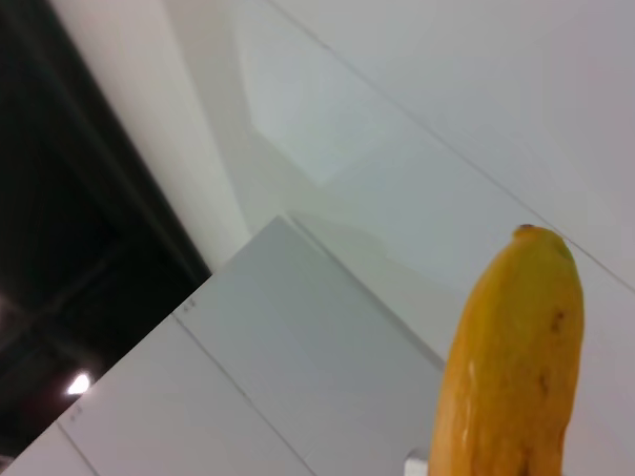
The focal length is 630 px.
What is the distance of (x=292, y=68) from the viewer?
0.839m

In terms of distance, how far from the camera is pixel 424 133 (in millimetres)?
699

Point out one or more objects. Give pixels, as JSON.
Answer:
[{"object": "banana", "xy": [513, 379]}]

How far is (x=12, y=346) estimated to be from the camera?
15.105ft

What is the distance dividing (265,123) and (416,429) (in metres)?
0.719

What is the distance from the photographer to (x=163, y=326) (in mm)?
1505

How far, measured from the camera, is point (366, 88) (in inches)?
28.74

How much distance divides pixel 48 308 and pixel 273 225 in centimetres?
364.0

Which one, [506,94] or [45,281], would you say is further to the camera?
[45,281]

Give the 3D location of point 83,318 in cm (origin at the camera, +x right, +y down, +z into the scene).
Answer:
(-165.7, 57.5, 456.1)

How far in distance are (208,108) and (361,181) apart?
48.6 centimetres

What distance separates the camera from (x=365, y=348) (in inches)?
55.15

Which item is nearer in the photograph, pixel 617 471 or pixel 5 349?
pixel 617 471

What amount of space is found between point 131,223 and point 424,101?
3854 millimetres

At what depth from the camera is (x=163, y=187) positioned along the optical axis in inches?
96.27

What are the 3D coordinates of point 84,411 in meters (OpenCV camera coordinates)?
(-0.540, 0.403, 1.493)

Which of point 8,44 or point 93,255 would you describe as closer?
point 8,44

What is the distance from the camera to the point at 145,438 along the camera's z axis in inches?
57.09
